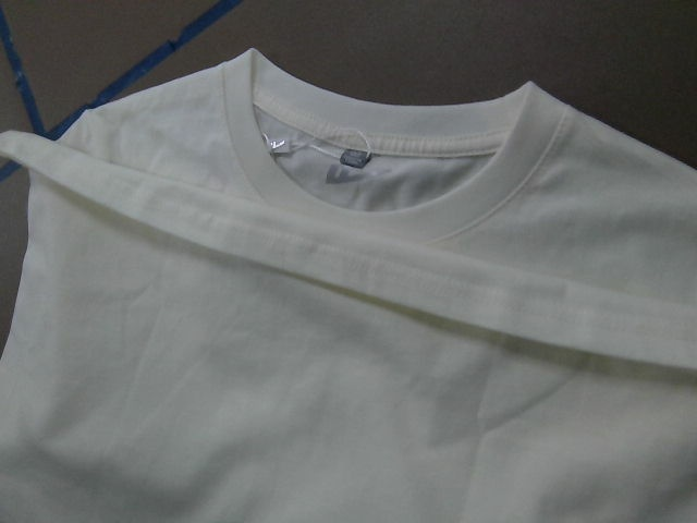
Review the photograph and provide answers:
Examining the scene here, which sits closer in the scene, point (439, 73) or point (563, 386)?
point (563, 386)

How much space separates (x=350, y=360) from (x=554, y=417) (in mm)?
108

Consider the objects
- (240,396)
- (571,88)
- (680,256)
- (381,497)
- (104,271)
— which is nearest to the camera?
(680,256)

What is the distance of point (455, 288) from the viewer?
264 mm

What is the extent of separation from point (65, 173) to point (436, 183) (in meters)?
0.257

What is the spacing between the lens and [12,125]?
0.380m

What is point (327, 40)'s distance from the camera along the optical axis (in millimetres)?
297

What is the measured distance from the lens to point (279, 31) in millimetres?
309

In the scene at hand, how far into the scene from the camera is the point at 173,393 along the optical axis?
31.9cm

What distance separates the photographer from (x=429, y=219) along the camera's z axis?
0.889ft

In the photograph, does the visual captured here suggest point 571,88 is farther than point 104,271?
No

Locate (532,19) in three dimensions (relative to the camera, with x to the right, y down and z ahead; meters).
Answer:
(0.094, -0.124, 0.259)

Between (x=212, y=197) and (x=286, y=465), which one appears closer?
(x=286, y=465)

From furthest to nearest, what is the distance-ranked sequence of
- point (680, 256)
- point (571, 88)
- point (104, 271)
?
point (104, 271)
point (571, 88)
point (680, 256)

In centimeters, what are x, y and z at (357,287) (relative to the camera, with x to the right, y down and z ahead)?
(0.4, 1.5, 28.2)

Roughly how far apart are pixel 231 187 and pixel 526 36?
187mm

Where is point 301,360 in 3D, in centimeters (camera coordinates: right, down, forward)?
(-2.8, 5.8, 29.2)

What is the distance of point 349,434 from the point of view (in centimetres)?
28.0

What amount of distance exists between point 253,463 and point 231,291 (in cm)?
10.3

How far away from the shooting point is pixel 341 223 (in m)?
0.287

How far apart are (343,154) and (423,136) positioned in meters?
0.046

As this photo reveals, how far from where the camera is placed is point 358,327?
0.922 ft

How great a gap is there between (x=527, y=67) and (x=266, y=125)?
0.496ft
